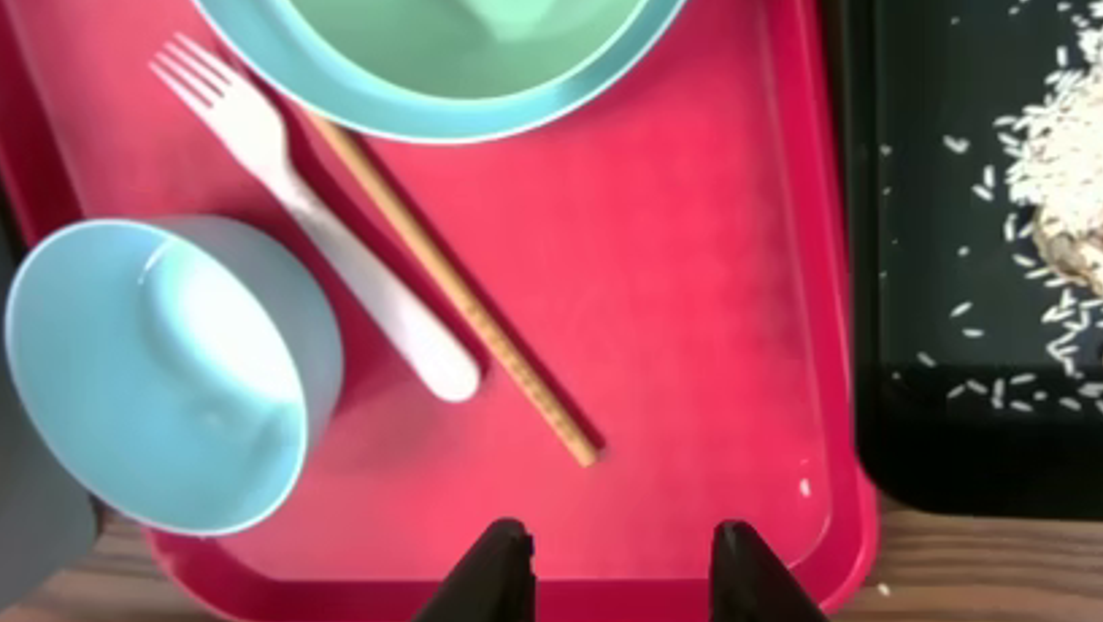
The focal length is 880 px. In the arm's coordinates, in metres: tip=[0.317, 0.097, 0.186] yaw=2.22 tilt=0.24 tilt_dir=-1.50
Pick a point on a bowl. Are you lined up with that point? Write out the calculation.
Bowl: pixel (174, 331)
Going straight down, the gripper lands at: (746, 172)
Offset right in the image ≈ -0.224 m
Offset up in the image ≈ -0.076 m
Image right, in the arm's axes = (cos(yaw), sin(yaw)) = (cos(2.22), sin(2.22)) = (-0.605, 0.797)
Image up, in the arm's axes = (-sin(yaw), cos(yaw)) = (-0.797, -0.605)
Move = offset right * image right + offset up * image up = -0.224 * (-0.605, 0.797) + (-0.076) * (-0.797, -0.605) = (0.196, -0.133) m
New position = tip + move = (0.317, 0.097) + (0.196, -0.133) = (0.513, -0.036) m
Length of the move = sqrt(0.196^2 + (-0.133)^2) = 0.237 m
Lined up (within 0.02 m)? 0.237 >= 0.02, so no
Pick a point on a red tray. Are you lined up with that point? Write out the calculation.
Red tray: pixel (642, 225)
Going straight down, the gripper lands at: (746, 172)
Offset right in the image ≈ -0.034 m
Offset up in the image ≈ -0.020 m
Image right, in the arm's axes = (cos(yaw), sin(yaw)) = (cos(2.22), sin(2.22)) = (-0.605, 0.797)
Image up, in the arm's axes = (-sin(yaw), cos(yaw)) = (-0.797, -0.605)
Move = offset right * image right + offset up * image up = -0.034 * (-0.605, 0.797) + (-0.020) * (-0.797, -0.605) = (0.037, -0.015) m
New position = tip + move = (0.317, 0.097) + (0.037, -0.015) = (0.354, 0.082) m
Length of the move = sqrt(0.037^2 + (-0.015)^2) = 0.040 m
Lined up (within 0.02 m)? 0.040 >= 0.02, so no
